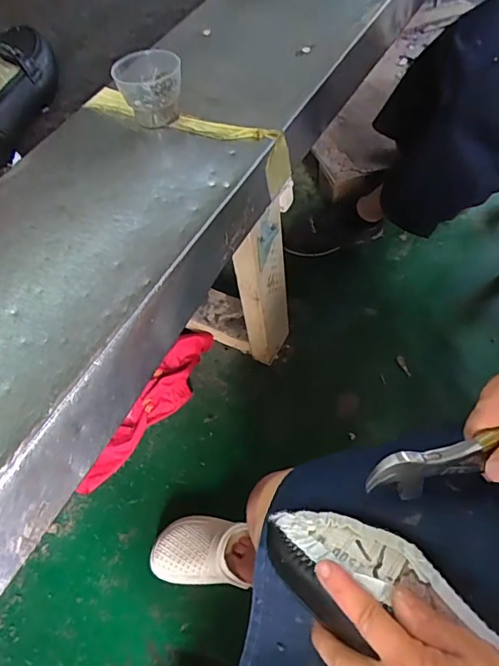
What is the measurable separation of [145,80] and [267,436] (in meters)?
0.728

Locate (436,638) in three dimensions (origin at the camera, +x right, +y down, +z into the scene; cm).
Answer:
(11.7, 19.2, 31.1)

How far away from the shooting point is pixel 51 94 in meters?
0.617

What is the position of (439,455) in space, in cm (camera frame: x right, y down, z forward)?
(14.9, 9.6, 38.8)

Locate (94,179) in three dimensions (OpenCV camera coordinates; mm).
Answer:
(-142, -141, 455)

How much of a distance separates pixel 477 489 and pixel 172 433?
75.9cm

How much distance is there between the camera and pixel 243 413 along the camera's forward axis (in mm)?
1071

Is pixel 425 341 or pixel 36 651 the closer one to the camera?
pixel 36 651

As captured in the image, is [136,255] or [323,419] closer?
[136,255]

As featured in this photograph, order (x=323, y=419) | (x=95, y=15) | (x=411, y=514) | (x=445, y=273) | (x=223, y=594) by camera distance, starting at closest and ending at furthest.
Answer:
1. (x=411, y=514)
2. (x=95, y=15)
3. (x=223, y=594)
4. (x=323, y=419)
5. (x=445, y=273)

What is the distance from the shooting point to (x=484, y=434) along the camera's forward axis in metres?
0.385

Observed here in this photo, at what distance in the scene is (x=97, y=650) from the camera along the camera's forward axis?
858 mm

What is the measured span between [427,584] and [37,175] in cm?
47.4

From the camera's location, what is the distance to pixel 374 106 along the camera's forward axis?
137.9 centimetres

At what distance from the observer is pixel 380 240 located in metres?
1.282

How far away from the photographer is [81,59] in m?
0.664

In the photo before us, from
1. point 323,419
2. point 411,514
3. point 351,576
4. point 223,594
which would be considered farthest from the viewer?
point 323,419

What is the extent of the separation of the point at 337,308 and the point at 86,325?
892 millimetres

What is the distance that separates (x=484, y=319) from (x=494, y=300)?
0.184 feet

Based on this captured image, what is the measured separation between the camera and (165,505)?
980mm

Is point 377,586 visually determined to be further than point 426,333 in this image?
No

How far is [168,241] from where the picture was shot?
0.398m

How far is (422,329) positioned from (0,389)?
980 millimetres
